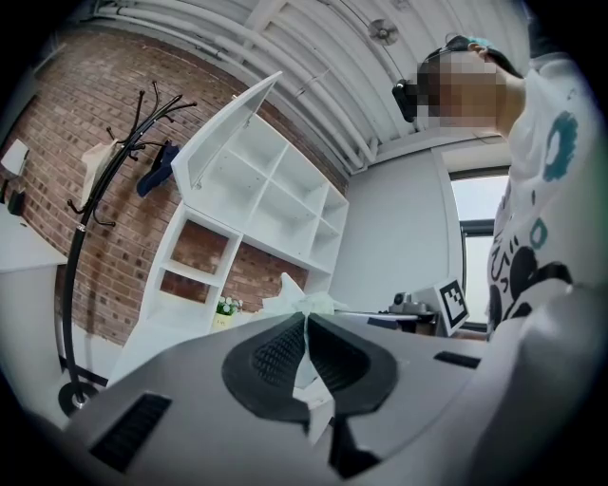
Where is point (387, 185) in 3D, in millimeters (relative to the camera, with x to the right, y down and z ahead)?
(895, -618, 1359)

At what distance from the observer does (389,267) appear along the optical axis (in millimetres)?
1064

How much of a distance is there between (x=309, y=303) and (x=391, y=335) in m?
0.07

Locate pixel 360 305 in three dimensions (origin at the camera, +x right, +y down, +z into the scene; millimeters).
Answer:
(481, 531, 1116)

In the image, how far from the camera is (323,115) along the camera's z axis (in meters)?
1.04

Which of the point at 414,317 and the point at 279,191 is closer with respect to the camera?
the point at 414,317

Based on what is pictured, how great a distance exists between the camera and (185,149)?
0.24 meters

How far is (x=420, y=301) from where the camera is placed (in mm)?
161

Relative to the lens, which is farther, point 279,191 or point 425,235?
point 425,235

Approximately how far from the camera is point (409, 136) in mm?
1170

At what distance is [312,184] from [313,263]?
2.081ft

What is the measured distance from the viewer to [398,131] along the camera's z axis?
1214 millimetres

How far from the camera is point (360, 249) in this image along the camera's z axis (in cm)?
133.1

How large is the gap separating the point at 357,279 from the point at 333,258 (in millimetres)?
367

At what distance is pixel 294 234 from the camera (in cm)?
104.4

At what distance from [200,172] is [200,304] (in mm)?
683

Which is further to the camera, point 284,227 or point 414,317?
point 284,227

